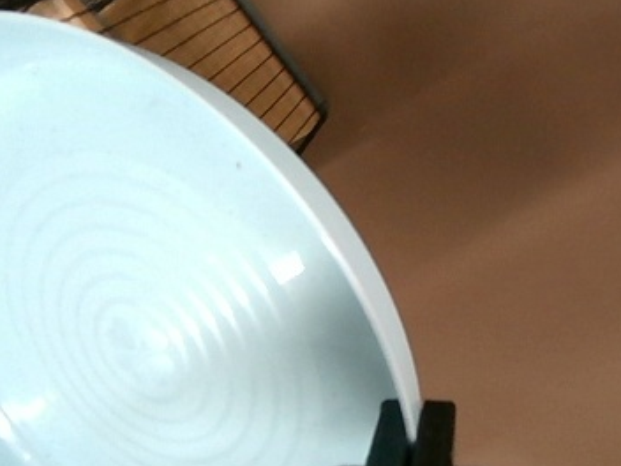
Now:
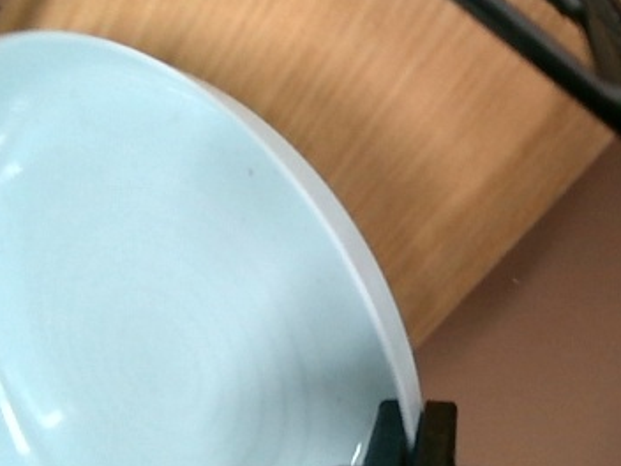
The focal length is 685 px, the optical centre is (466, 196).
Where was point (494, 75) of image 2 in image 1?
hidden
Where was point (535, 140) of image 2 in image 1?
hidden
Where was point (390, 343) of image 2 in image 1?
moved
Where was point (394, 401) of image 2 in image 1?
on the gripper
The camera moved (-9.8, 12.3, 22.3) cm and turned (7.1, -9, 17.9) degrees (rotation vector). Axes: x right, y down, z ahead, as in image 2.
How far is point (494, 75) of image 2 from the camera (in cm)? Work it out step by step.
Same point in image 1: hidden, so can't triangulate
Depth by eye ≈ 18.1 cm
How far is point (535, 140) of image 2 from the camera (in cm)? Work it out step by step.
Same point in image 1: hidden, so can't triangulate
Depth by eye ≈ 18.8 cm
